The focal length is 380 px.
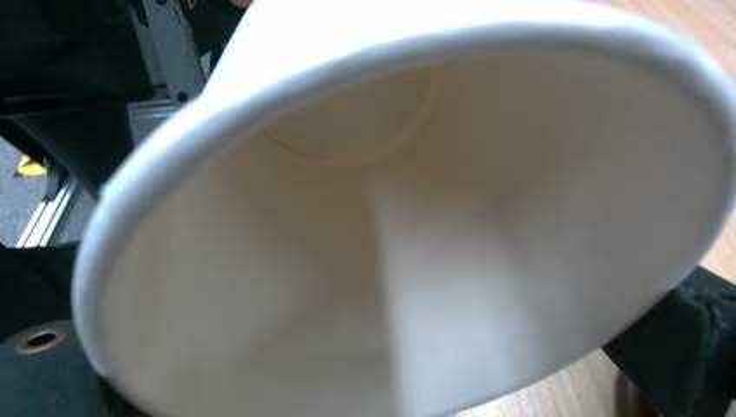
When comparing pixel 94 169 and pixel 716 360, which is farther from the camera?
pixel 94 169

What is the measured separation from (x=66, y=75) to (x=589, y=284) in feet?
1.173

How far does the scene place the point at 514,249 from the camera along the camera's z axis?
0.080 meters

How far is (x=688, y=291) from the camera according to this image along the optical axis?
0.060m

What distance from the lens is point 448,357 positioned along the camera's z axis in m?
0.083

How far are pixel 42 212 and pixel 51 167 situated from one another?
0.531 ft

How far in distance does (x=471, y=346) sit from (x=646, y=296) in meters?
0.034

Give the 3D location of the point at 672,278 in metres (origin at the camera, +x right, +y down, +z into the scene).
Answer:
(0.051, 0.012, 0.062)

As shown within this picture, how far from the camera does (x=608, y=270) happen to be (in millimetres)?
69

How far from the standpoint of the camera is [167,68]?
0.105 meters

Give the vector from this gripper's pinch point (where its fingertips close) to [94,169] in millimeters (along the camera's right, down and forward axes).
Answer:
(-275, -44, 253)

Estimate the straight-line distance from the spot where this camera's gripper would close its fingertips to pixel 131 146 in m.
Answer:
0.353

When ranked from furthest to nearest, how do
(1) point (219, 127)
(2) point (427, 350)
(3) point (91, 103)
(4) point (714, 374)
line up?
(3) point (91, 103), (2) point (427, 350), (4) point (714, 374), (1) point (219, 127)

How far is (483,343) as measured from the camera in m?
0.082

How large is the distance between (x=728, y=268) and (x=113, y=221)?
0.881ft

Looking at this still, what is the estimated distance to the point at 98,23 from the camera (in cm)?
26.1

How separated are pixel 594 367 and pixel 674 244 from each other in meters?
0.142

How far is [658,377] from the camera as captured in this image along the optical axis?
0.213 ft

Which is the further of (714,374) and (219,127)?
(714,374)

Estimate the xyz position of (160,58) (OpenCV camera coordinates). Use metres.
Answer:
(-0.058, -0.042, 0.105)

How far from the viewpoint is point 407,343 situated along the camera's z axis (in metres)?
0.084

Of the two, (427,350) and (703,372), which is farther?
(427,350)

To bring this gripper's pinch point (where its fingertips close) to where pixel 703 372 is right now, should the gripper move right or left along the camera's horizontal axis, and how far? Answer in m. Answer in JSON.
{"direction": "right", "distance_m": 0.042}

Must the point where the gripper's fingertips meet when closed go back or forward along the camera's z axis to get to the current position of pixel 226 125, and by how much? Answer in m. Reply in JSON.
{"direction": "back", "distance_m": 0.076}

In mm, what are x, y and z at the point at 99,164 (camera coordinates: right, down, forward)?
(-258, -42, 361)

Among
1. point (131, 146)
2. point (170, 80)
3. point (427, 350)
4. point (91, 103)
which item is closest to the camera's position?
point (427, 350)

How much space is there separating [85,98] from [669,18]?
506 millimetres
